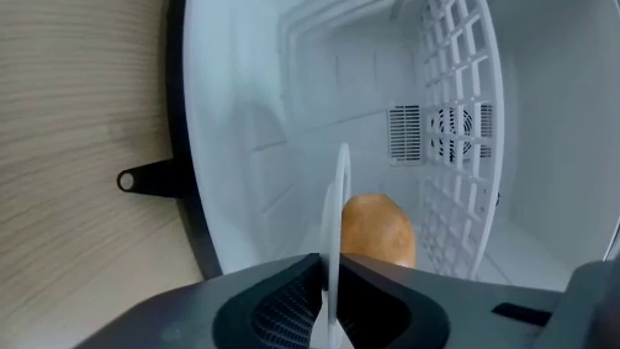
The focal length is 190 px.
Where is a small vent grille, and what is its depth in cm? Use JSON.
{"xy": [406, 116], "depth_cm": 27.2}
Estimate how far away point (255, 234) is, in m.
0.159
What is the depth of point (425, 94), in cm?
24.7
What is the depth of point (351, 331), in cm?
7.9
